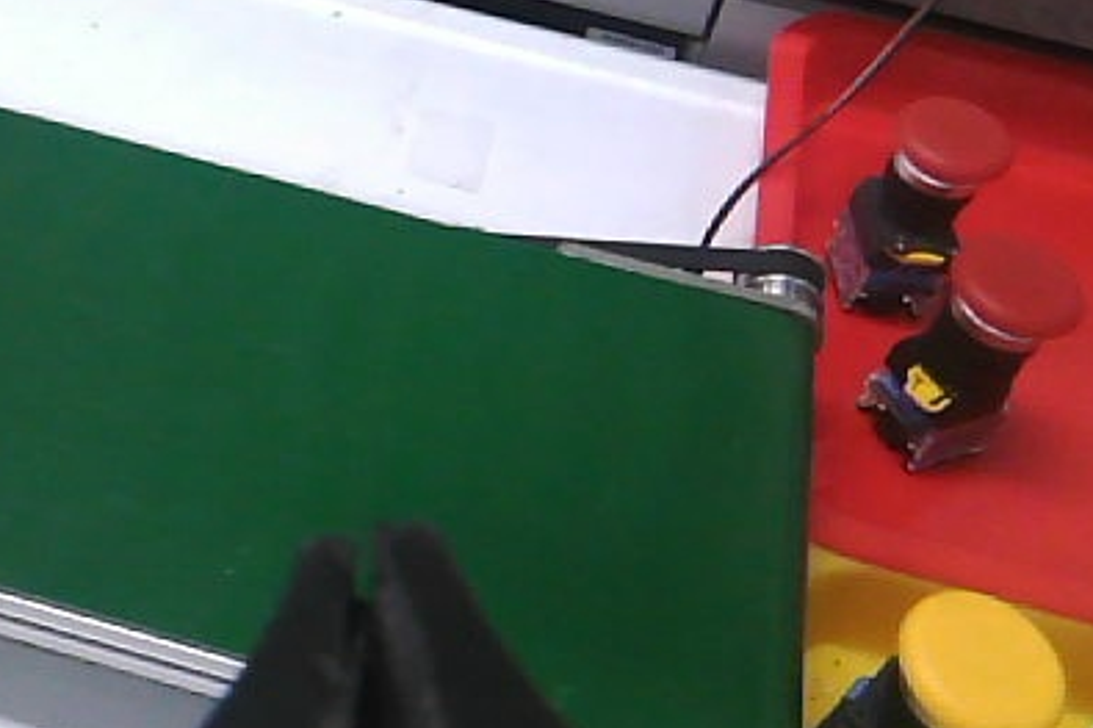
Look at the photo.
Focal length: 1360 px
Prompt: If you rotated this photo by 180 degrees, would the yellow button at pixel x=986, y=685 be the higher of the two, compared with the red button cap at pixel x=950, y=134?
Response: yes

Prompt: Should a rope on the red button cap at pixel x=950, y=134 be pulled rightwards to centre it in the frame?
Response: no

